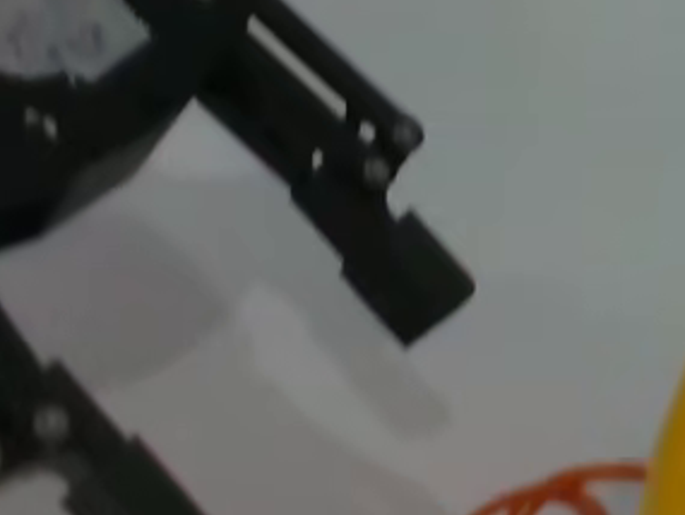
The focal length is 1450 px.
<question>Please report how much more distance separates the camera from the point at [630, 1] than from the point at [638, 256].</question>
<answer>61 millimetres</answer>
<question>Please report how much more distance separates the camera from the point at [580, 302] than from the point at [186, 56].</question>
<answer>126 millimetres</answer>
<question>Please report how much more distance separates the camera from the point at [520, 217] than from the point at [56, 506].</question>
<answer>67 millimetres</answer>
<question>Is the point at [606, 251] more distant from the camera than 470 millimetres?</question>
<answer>No</answer>
